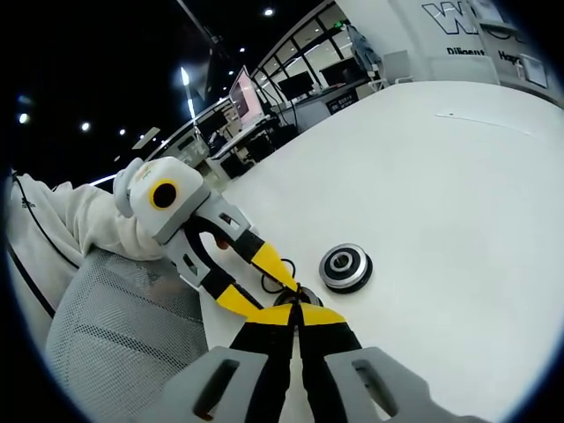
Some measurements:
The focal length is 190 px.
- What's the length of the vector from the spot at column 339, row 126 to the spot at column 296, row 126? (Unit: m)
- 2.180 m
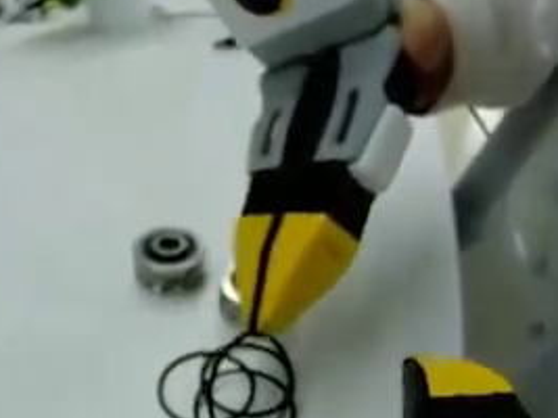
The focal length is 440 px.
- What's the length of the vector from the spot at column 224, row 195 to the spot at column 281, row 398? (Unit: m)
- 0.173 m
